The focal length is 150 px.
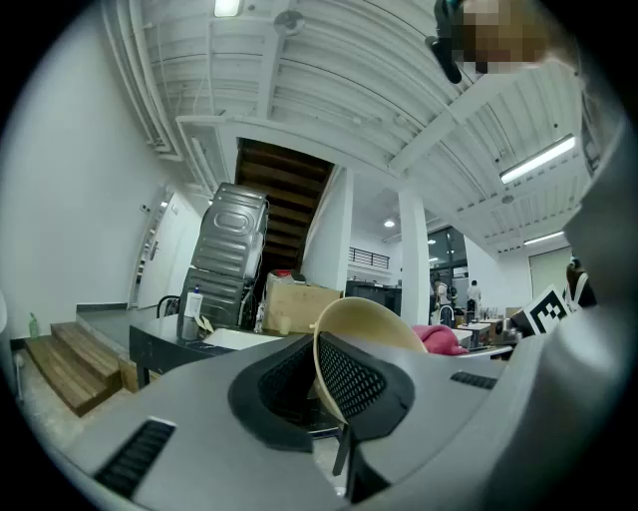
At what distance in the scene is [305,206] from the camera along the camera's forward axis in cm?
219.9

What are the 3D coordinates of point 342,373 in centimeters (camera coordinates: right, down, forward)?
(1.4, 7.0, 7.5)

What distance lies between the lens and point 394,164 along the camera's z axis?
1666 millimetres

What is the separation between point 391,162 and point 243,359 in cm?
230.5

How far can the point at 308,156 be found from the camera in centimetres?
181.4

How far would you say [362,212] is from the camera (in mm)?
3366

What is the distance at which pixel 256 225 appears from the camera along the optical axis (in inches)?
50.05

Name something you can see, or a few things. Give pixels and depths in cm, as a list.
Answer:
- bowl (364, 324): 13.9 cm

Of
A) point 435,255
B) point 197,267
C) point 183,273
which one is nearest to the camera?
point 197,267

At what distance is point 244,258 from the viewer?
1.180 metres

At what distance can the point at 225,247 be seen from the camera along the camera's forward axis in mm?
1140

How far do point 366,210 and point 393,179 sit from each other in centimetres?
157.4

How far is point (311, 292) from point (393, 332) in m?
0.951

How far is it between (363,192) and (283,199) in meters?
1.599

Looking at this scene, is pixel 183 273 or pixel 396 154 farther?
pixel 183 273

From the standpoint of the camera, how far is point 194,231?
263.4 cm

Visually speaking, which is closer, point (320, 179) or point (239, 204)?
point (239, 204)

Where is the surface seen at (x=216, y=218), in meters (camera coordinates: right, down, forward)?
(-0.895, -0.325, 1.151)
